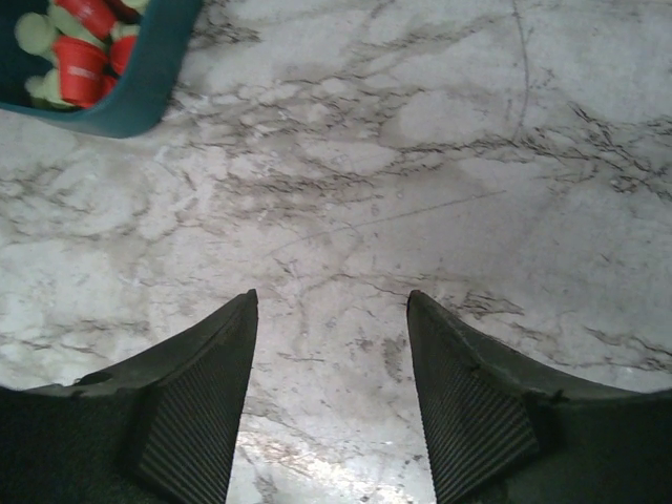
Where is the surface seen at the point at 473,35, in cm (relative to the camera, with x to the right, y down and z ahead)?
(10.6, -17.3, 32.2)

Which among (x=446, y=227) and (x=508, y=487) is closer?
(x=508, y=487)

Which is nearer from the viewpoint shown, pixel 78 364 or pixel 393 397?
pixel 393 397

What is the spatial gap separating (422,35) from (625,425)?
349 millimetres

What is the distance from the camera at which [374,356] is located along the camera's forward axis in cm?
29.5

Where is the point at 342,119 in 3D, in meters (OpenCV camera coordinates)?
(0.004, -0.109, 0.331)

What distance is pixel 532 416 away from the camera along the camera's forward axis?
60 mm

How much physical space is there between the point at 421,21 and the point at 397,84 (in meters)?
0.06

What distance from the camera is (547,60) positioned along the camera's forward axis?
306 mm

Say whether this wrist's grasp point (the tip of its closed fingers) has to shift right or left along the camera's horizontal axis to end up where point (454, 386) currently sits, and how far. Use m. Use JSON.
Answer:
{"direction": "right", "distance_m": 0.033}

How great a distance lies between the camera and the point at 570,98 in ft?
0.98

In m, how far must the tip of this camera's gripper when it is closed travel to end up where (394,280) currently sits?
0.16

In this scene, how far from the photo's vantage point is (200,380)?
90mm

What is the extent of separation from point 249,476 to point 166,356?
0.26 m

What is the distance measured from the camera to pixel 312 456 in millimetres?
294

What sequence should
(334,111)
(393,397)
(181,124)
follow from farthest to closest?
(181,124) → (334,111) → (393,397)

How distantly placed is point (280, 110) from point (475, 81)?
0.16m

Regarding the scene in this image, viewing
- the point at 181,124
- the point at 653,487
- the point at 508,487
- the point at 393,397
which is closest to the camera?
the point at 653,487

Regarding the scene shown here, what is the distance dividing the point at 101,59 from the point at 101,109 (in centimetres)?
5.7

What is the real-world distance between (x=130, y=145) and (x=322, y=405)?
280 millimetres

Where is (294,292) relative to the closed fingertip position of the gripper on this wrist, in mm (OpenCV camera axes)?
(-28, 11, 166)

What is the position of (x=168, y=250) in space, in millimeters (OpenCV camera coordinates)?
(-142, -3, 343)

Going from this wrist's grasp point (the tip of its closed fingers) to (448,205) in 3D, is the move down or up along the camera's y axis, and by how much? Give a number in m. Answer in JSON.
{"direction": "up", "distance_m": 0.054}

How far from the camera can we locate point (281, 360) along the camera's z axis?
309mm

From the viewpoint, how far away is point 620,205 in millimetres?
279

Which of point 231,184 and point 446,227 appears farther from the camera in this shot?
point 231,184

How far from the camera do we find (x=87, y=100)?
322 millimetres
